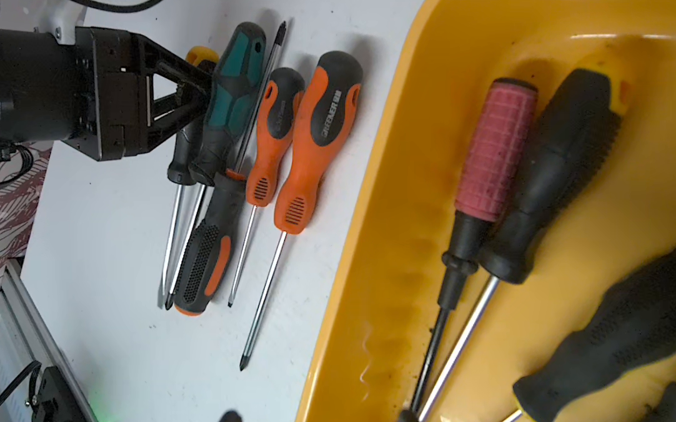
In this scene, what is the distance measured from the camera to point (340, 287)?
0.16m

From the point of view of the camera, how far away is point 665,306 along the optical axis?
0.14 m

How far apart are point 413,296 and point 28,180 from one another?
553mm

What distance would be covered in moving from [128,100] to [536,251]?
0.689 ft

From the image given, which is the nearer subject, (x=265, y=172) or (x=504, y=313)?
(x=504, y=313)

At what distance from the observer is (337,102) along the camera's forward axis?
0.22 meters

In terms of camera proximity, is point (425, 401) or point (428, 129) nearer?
point (428, 129)

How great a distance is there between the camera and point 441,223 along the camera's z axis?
19.5 centimetres

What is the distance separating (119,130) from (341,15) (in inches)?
5.66

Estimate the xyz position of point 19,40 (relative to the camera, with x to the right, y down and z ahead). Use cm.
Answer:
(-15.3, -7.6, 18.8)

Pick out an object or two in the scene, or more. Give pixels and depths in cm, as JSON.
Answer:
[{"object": "yellow storage box", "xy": [360, 276], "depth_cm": 16.5}]

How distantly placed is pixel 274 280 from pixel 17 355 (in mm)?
437

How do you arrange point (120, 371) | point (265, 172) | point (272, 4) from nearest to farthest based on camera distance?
point (265, 172)
point (272, 4)
point (120, 371)

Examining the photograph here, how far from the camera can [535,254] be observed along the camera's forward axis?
0.17 meters

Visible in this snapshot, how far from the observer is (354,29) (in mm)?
247

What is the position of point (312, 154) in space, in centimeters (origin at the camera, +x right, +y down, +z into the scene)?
(-1.5, -2.9, 22.7)

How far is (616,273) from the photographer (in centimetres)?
16.8

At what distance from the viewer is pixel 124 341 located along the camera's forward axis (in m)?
0.37
